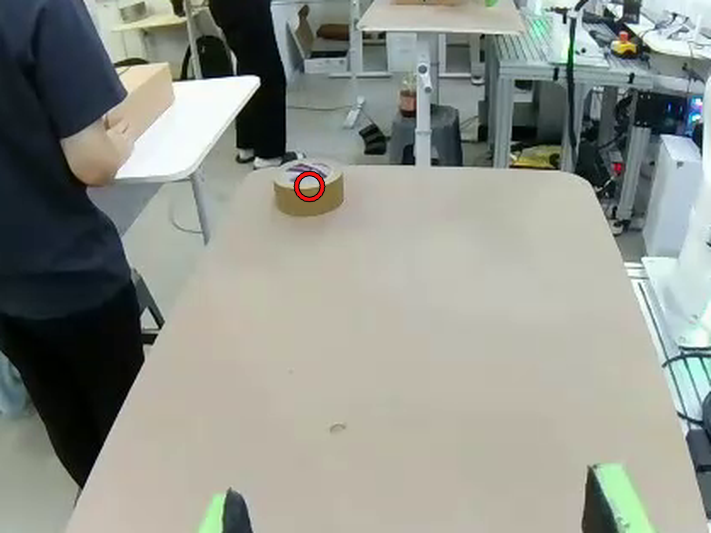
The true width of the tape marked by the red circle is 0.10 metres.
